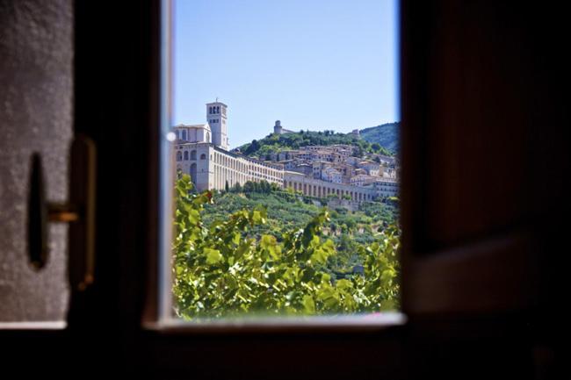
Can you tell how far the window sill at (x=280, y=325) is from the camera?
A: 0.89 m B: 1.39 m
B: 1.39 m
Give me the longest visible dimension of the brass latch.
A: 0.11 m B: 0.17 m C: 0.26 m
B: 0.17 m
